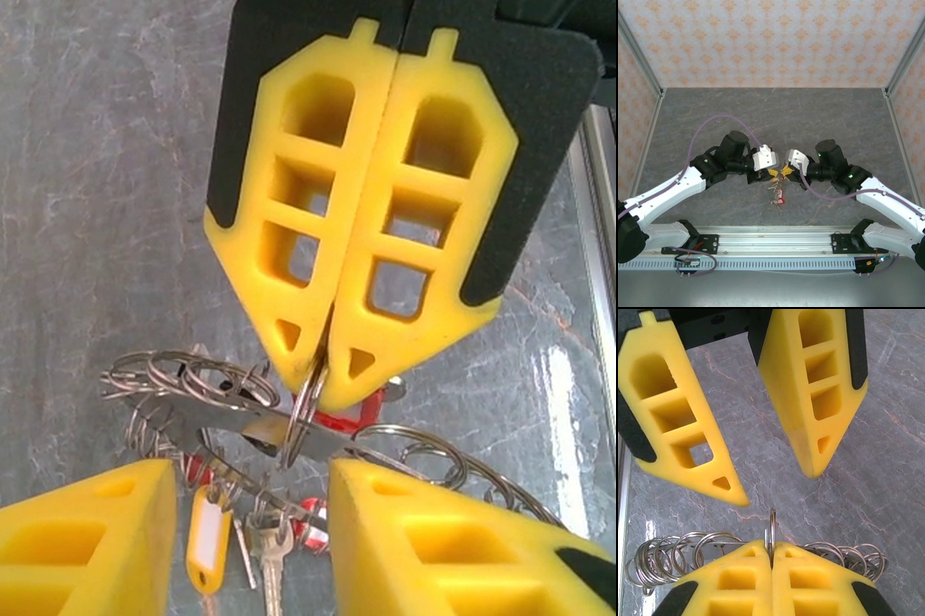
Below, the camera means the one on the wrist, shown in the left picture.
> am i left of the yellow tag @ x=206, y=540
No
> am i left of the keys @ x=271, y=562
Yes
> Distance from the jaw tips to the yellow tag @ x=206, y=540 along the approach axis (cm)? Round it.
10 cm
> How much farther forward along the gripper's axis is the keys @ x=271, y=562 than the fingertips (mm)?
104 mm
